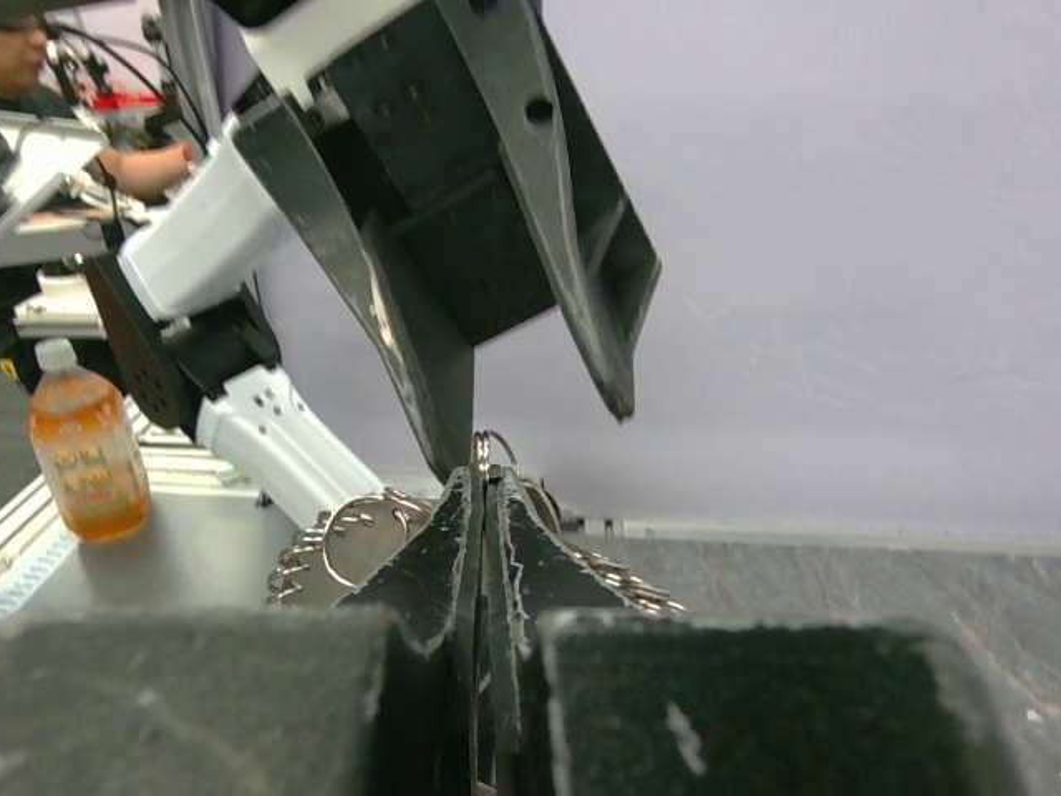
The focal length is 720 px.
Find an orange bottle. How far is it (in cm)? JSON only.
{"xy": [88, 450], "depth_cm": 67.6}
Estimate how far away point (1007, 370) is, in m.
0.671
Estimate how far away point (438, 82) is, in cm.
20.3
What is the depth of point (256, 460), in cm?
48.2
